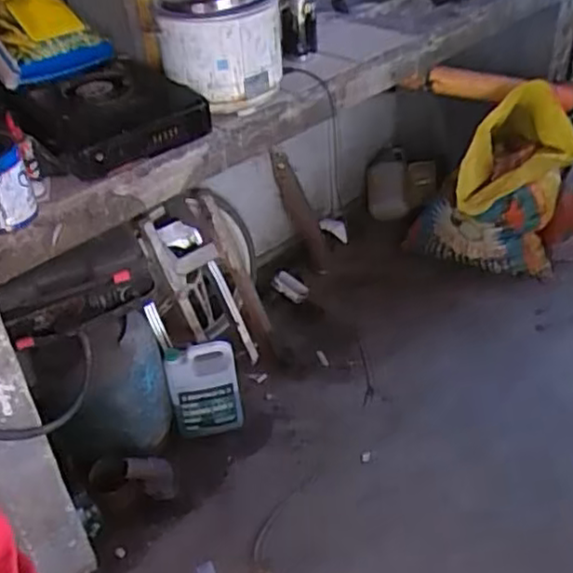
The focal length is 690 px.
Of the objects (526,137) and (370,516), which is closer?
(370,516)

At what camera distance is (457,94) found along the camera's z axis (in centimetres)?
218.0

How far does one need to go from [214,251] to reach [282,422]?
50.5cm

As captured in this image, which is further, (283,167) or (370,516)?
(283,167)

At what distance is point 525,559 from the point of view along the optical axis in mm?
1545

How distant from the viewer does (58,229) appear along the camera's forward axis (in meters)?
1.111

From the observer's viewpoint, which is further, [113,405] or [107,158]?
[113,405]

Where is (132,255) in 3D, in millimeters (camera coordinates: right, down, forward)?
(-312, -63, 1400)

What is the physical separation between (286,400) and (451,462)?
1.540ft

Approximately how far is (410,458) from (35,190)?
3.835 feet

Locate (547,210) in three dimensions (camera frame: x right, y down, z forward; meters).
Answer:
(0.811, -0.236, 2.172)

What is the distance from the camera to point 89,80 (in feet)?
4.183

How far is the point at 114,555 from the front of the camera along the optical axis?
157.6 cm

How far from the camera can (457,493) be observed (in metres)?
1.710

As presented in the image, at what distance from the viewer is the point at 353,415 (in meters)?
1.914

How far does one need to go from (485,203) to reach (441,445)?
0.708m

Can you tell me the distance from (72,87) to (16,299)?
42.7 centimetres

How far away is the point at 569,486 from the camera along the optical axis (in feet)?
5.498

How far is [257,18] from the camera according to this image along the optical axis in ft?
3.905

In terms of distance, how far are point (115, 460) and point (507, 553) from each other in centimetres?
91.3

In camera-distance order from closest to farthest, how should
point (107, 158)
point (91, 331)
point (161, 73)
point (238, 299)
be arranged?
point (107, 158)
point (161, 73)
point (91, 331)
point (238, 299)

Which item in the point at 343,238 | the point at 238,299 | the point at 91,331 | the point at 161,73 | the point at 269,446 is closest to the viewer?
the point at 161,73

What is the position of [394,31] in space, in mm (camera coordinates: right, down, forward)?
(270, -637, 1723)
